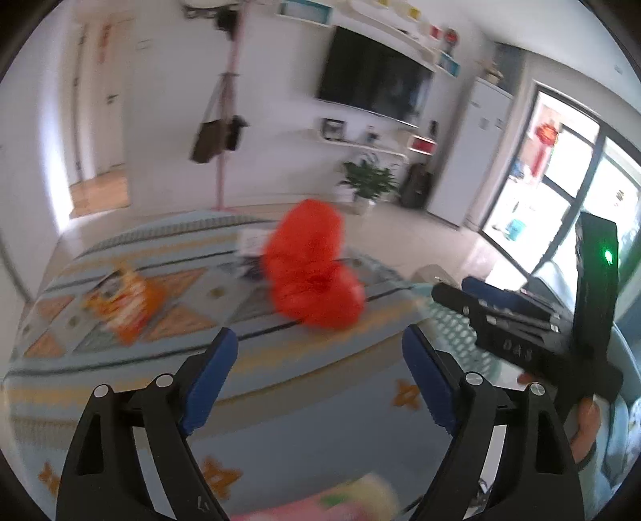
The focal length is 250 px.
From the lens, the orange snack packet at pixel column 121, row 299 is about 8 inches away.
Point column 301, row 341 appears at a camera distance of 10 inches.
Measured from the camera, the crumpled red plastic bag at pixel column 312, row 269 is 10 inches away.
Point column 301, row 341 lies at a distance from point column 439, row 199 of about 104 inches.
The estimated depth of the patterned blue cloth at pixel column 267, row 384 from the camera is 8 inches.
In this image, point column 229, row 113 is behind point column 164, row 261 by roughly 34 inches.
